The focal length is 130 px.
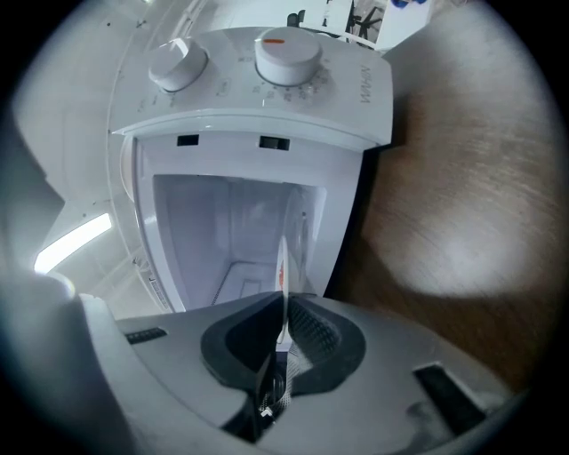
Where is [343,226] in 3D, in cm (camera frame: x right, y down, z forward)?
(5.8, 0.2, 12.7)

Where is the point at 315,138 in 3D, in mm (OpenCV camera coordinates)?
(24, -68, 95)

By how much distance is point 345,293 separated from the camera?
5.54 inches

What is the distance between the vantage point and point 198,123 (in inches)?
3.01

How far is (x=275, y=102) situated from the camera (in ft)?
0.21

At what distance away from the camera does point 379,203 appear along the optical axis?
10.7 centimetres

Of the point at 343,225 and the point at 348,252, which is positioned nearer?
the point at 343,225

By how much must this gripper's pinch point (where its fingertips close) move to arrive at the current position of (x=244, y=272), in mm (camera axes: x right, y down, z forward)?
(-120, 100, 295)

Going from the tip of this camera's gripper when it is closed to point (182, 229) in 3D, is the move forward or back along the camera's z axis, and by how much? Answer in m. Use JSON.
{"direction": "forward", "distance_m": 0.056}

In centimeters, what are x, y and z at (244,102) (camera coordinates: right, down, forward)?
(-2.5, -7.5, 6.5)

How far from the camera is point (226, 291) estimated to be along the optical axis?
30.9 centimetres

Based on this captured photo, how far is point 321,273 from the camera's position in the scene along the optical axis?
0.14m

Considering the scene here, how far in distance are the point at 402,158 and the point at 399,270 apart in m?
0.09

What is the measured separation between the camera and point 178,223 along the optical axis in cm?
15.2

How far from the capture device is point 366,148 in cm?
9.4

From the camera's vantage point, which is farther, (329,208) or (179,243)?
(179,243)

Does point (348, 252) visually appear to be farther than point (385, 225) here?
Yes

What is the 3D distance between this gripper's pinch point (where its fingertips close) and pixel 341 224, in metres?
0.08

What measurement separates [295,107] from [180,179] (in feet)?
0.52

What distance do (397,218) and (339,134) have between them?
76mm

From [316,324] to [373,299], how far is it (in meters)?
0.07

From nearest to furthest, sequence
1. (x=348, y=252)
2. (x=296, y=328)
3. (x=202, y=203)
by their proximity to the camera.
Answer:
1. (x=296, y=328)
2. (x=348, y=252)
3. (x=202, y=203)

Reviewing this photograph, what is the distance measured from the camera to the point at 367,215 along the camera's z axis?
12.2 cm

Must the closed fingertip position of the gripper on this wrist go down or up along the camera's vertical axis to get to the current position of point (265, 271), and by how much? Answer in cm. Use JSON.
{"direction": "down", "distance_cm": 10.0}

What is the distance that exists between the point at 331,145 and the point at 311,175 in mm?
31

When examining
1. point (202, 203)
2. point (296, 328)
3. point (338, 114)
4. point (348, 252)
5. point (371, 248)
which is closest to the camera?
point (338, 114)

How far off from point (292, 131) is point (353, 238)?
0.408ft
